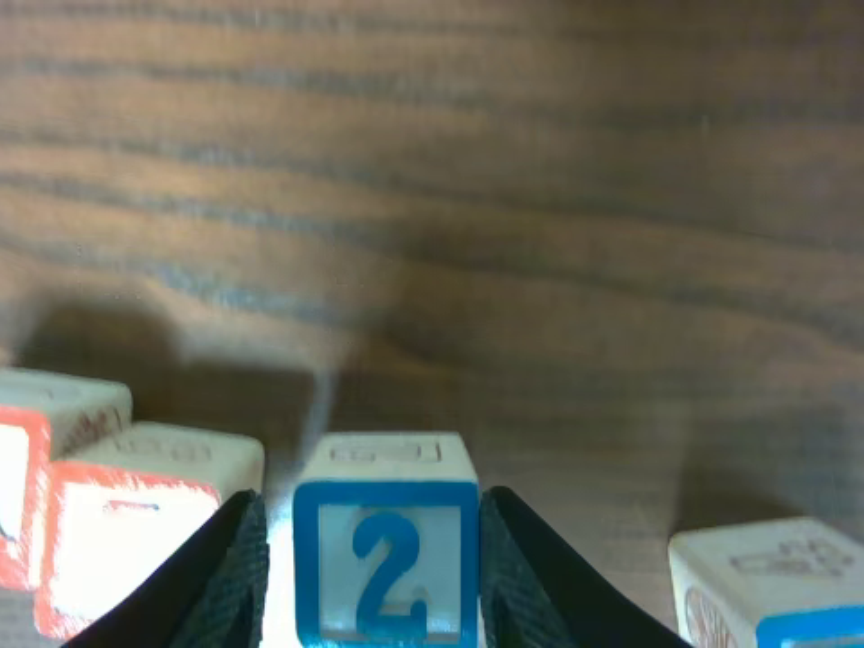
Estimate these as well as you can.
With respect to the gripper tips, the lateral displacement of the block @ 384,510 is 3 mm right.
